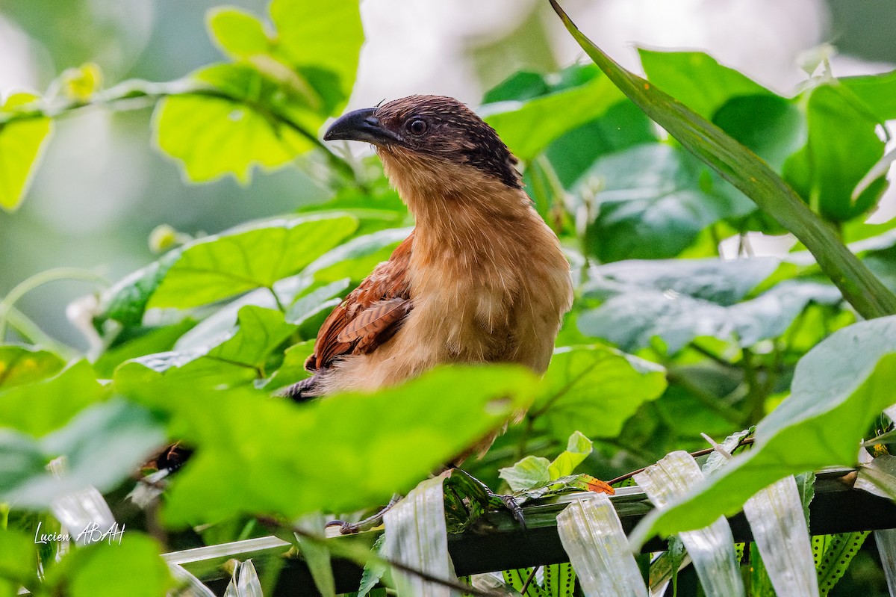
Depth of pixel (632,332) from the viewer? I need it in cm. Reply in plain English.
Pixel (632,332) appears at a camera distance of 44.0 centimeters.

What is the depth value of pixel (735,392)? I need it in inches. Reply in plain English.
Pixel (735,392) lies at roughly 19.6 inches from the camera.

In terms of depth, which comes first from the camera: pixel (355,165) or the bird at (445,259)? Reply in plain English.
Comparing pixel (355,165) with the bird at (445,259), the nearer to the camera is the bird at (445,259).

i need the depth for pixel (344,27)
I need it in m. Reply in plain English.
In this image, the depth of pixel (344,27) is roughly 0.575 meters.

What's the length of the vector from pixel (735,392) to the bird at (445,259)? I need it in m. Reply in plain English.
The bird at (445,259) lies at a distance from pixel (735,392) of about 0.125 meters.

